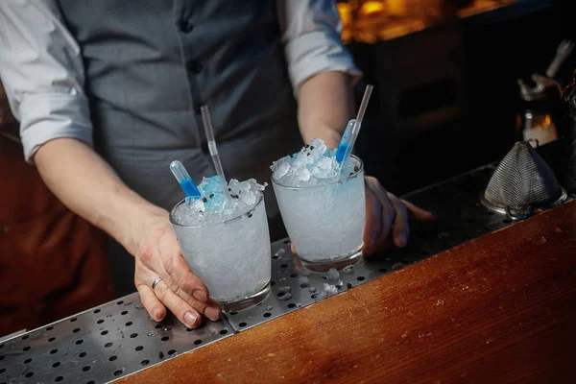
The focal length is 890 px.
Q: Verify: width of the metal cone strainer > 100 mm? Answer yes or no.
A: No
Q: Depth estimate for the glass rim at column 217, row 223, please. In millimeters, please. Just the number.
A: 796
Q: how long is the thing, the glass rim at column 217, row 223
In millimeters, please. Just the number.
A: 88
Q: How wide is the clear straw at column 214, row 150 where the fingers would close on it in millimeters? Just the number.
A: 7
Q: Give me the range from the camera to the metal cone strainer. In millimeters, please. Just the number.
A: 909
